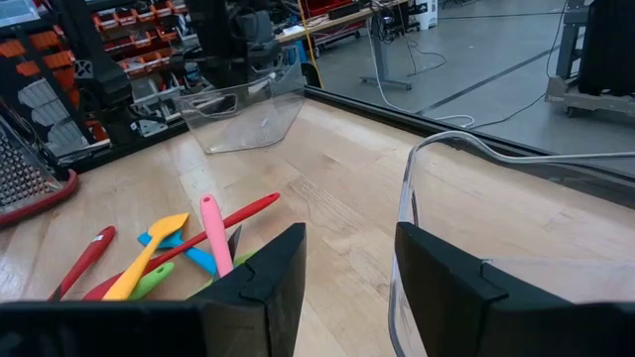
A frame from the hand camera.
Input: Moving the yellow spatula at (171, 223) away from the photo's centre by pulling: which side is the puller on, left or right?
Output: left
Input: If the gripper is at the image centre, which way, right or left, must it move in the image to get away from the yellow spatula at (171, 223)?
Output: right
